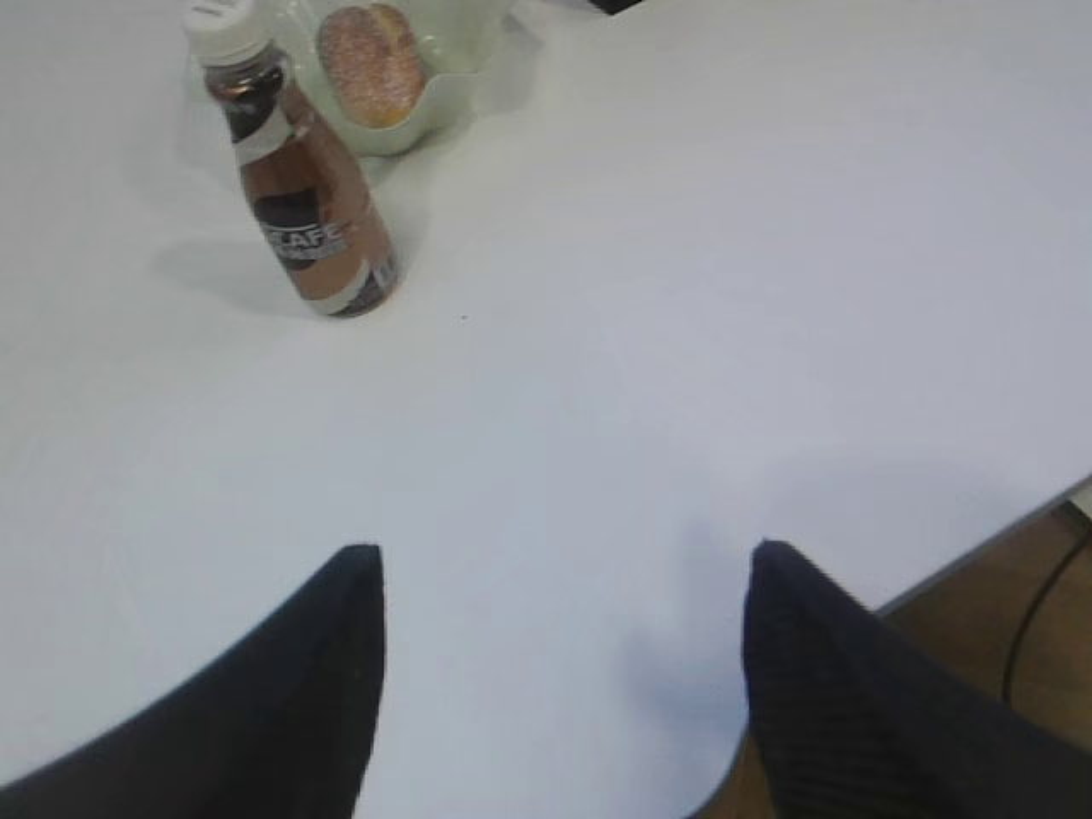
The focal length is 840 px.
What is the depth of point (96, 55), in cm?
67.2
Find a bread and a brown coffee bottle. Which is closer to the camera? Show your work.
Bread: pixel (369, 58), depth ≈ 50.8 cm
Brown coffee bottle: pixel (304, 188), depth ≈ 39.3 cm
Comparison: 39.3 < 50.8
Closer: brown coffee bottle
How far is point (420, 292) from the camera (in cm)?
46.6
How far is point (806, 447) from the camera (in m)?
0.374
